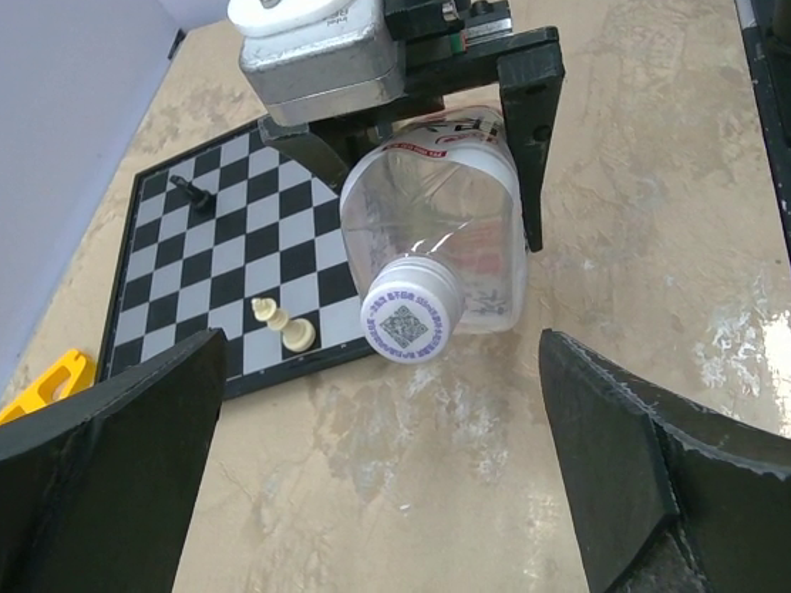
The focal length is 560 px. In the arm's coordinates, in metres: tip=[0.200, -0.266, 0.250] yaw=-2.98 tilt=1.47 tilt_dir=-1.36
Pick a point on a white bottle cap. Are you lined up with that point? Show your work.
White bottle cap: pixel (413, 305)
Going straight down, the gripper lands at: (554, 509)
Offset right in the picture ≈ 0.003 m
Offset up in the picture ≈ 0.021 m
Picture right, in the arm's axes = (cos(yaw), sin(yaw)) = (cos(-2.98), sin(-2.98)) = (-0.987, -0.161)
Picture up, in the arm's axes = (-sin(yaw), cos(yaw)) = (0.161, -0.987)
Move = offset right * picture right + offset up * picture up = 0.003 * (-0.987, -0.161) + 0.021 * (0.161, -0.987) = (0.000, -0.021) m
New position = tip + move = (0.200, -0.266) + (0.000, -0.021) = (0.200, -0.287) m
Length of the move = sqrt(0.000^2 + (-0.021)^2) = 0.021 m
Lined up (within 0.02 m)? 0.021 >= 0.02, so no
